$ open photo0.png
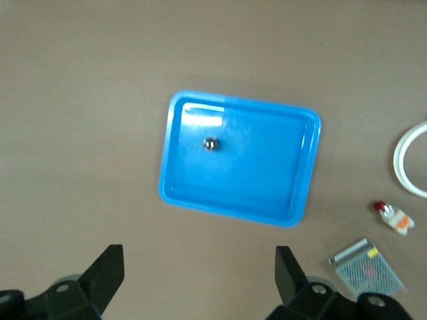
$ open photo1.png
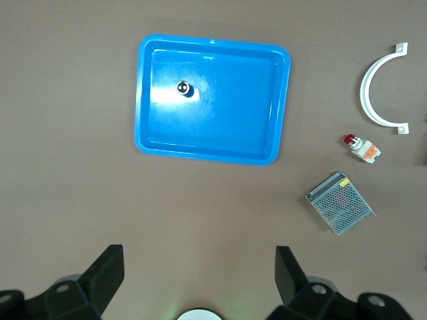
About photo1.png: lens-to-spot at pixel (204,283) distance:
0.689 m.
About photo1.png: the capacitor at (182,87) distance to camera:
0.553 m.
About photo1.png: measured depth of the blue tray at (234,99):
0.603 m.
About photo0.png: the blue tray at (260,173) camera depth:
0.602 m.
